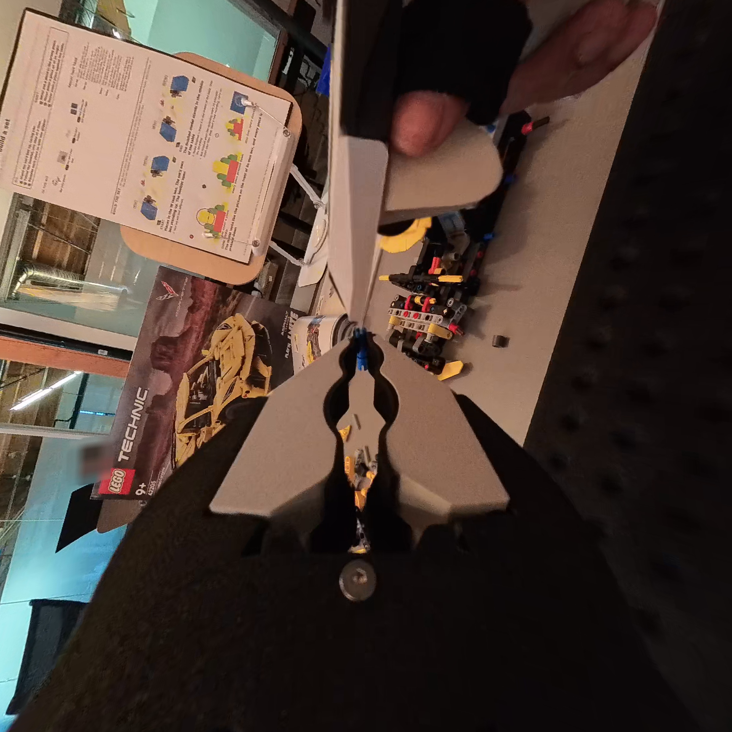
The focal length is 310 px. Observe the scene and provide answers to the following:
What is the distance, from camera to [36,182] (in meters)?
0.51

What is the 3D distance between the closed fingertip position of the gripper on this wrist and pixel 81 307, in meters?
4.39

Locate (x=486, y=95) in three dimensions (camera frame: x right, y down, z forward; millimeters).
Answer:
(38, -84, 96)

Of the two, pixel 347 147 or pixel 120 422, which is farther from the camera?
pixel 120 422

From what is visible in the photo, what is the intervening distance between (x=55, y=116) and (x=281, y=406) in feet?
2.49

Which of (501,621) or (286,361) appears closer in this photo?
(501,621)

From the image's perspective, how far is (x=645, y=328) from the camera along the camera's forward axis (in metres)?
0.14

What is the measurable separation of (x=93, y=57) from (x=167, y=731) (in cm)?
82.8

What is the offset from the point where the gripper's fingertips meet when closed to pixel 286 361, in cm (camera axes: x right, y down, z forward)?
(-15.7, 0.6, 45.7)

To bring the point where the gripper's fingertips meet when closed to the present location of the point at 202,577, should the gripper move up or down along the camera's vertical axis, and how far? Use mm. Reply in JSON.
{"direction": "down", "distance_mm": 50}

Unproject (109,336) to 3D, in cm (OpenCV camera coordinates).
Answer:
(-264.2, -30.5, 317.0)

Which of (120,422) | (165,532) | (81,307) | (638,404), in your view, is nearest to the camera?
(165,532)

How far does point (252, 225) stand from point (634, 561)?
60.3 cm

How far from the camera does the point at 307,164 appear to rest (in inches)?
93.75

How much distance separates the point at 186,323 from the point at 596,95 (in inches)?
22.74

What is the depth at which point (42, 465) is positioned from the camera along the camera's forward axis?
3.26 meters

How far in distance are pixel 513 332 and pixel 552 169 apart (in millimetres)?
125

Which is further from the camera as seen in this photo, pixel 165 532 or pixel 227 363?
pixel 227 363

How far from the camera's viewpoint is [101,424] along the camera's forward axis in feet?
13.00

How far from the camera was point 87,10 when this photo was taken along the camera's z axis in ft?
9.54

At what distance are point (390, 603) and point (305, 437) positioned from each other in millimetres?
43

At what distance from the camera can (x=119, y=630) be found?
4.7 centimetres

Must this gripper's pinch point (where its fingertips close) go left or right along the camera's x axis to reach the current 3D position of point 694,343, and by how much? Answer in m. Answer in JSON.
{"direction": "right", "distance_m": 0.136}

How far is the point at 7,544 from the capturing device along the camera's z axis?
3.29 metres

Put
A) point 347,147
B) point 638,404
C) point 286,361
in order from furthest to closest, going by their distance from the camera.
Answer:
point 286,361
point 638,404
point 347,147

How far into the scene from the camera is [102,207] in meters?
0.51

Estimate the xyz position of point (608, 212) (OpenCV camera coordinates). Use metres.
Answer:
(0.133, -0.084, 0.168)
